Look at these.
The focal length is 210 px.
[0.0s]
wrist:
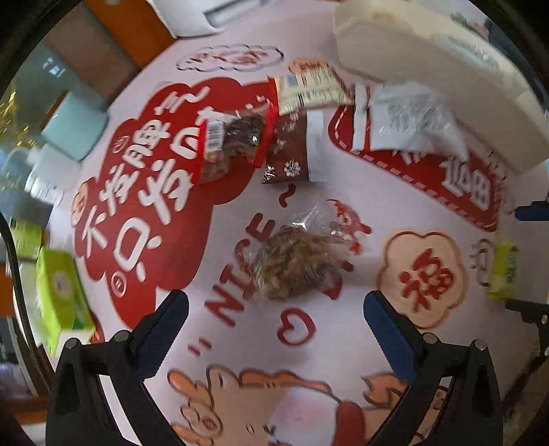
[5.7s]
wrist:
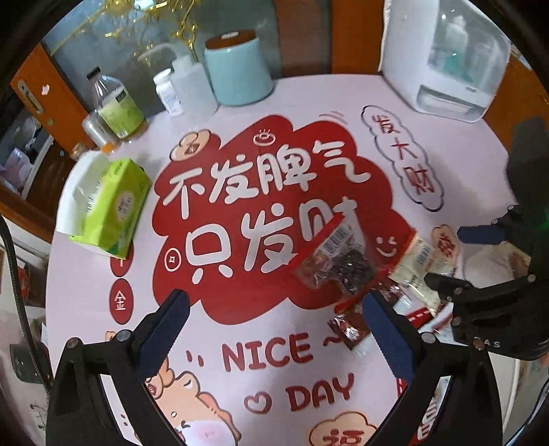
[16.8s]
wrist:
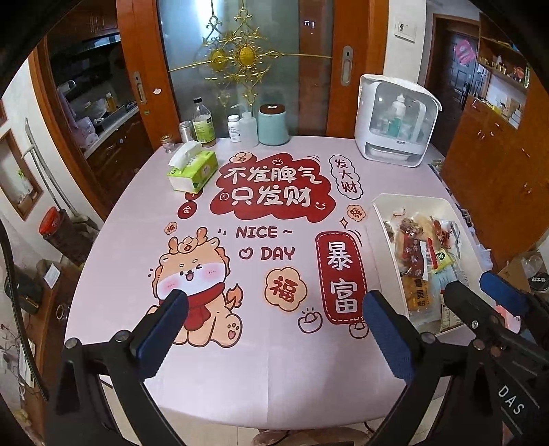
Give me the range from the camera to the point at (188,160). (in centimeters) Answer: 53.8 cm.
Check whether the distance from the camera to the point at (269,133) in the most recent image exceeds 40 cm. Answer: Yes
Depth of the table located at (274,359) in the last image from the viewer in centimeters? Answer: That's 30.8 cm.
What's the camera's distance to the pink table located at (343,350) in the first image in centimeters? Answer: 13.3 cm from the camera.
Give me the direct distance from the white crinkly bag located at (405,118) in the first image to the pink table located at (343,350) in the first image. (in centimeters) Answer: Just about 19.2 cm.
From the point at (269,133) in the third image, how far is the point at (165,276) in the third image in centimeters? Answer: Estimated: 55.1 cm.
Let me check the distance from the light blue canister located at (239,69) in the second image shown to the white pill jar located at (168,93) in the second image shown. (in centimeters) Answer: Somewhere around 14.2 cm.
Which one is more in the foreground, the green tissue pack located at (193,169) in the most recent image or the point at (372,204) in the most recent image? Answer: The point at (372,204) in the most recent image, it seems.
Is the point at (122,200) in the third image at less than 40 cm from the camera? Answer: No
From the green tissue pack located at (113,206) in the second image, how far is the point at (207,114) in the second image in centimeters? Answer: Just about 23.5 cm.
